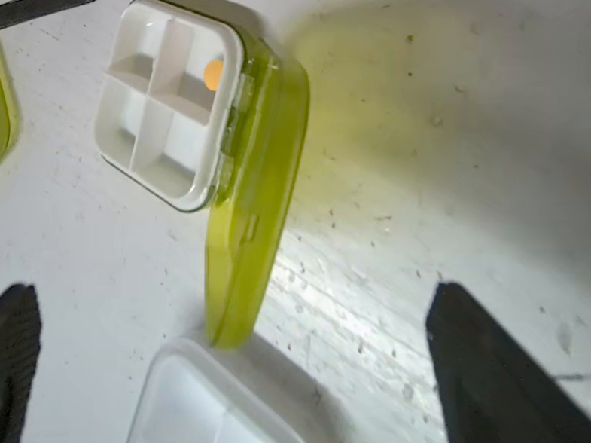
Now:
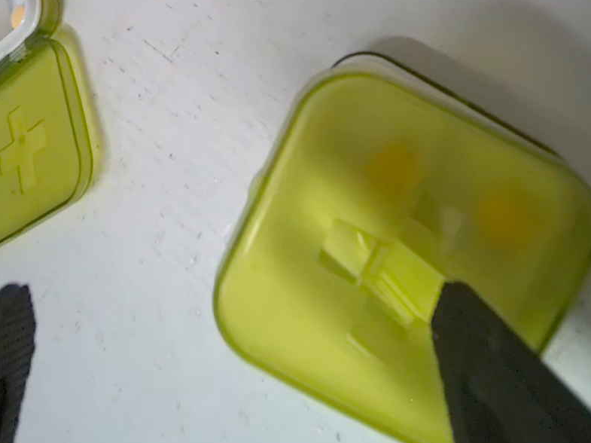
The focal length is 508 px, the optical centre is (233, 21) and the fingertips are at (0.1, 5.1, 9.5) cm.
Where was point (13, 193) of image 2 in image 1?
out of view
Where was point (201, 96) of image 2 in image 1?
[77, 59]
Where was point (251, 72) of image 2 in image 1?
[105, 33]
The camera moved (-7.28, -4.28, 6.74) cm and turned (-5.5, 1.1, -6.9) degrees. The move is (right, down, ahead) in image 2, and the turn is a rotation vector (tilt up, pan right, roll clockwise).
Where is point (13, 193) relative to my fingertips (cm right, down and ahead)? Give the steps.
Match in image 1: out of view, so can't triangulate
Depth ≈ 23.8 cm
Right of the camera ≈ -10.4 cm
Down from the camera ≈ 7.5 cm
From the fingertips = (right, down, depth) − fingertips = (-10.4, 7.5, 23.8) − (0.1, 5.1, 9.5) = (-10.5, 2.4, 14.3) cm
Is that point where the fingertips would close? no
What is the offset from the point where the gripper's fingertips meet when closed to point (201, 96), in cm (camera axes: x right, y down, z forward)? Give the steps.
Match in image 1: (77, 59)
Lens distortion: small
Without the rotation = (77, 59) rotated by (5.5, -1.1, 6.9) degrees = (66, -9)
Parallax in x = 66 − 201 = -135 px
Pixels from centre = 66 − 233 = -167 px
Depth = (focal length × move right − pixels from centre × move ahead) / parallax = (508 × (-7.28) − (-167) × 6.74) / (-135) = (-3698.24 − (-1125.58)) / (-135) = -2572.66 / (-135) = 19.1 cm
Right of the camera ≈ -1.2 cm
Down from the camera ≈ 2.6 cm
From the fingertips = (right, down, depth) − fingertips = (-1.2, 2.6, 19.1) − (0.1, 5.1, 9.5) = (-1.3, -2.5, 9.6) cm
Is that point where the fingertips would close? no
